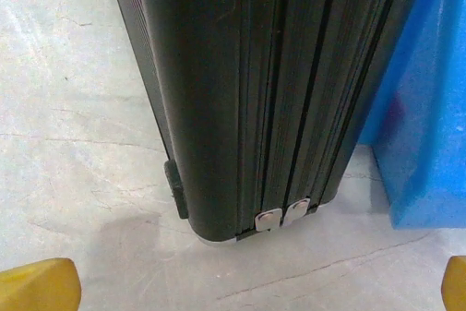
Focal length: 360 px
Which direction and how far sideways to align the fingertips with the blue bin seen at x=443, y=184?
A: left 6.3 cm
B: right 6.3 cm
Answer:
B
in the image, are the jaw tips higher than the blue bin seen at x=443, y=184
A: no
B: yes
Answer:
A
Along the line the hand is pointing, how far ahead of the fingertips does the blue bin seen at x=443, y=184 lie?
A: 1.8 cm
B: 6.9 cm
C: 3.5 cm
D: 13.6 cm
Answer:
C
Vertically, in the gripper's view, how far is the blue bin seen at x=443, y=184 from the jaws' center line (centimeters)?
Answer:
up 0.6 cm
